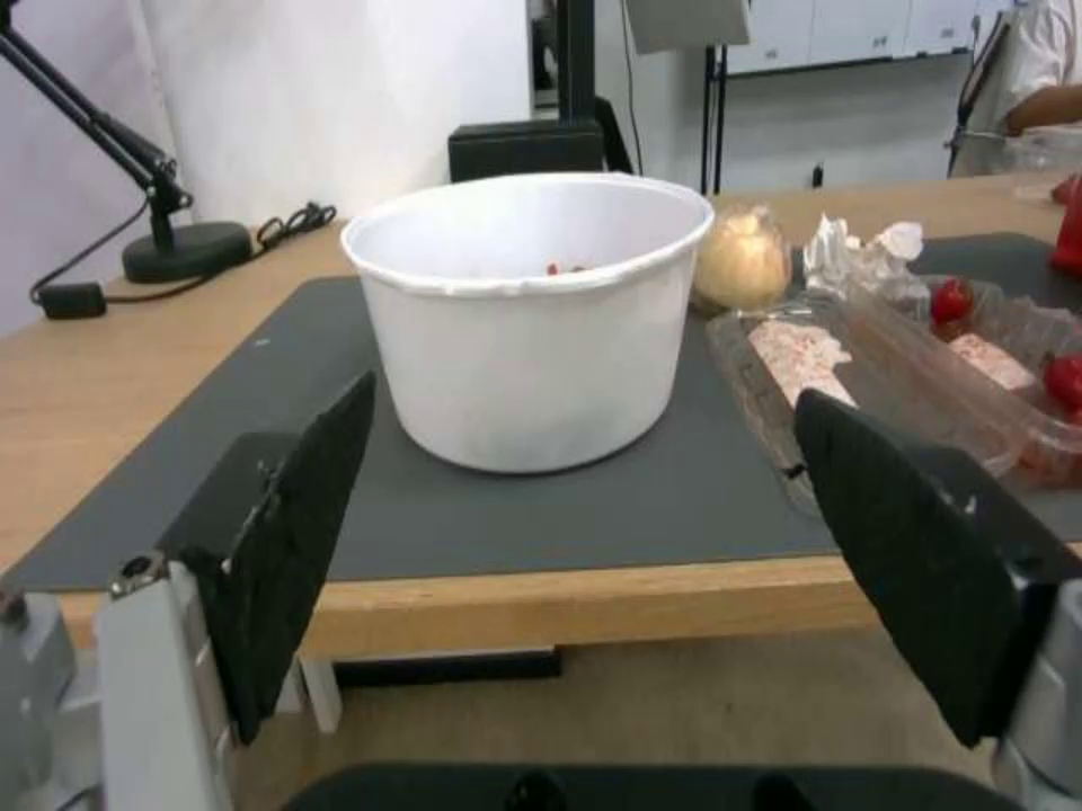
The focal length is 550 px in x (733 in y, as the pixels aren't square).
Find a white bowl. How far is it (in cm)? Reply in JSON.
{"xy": [524, 370], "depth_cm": 26.5}
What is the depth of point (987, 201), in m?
0.701
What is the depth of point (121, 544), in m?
0.277
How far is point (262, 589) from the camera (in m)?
0.081
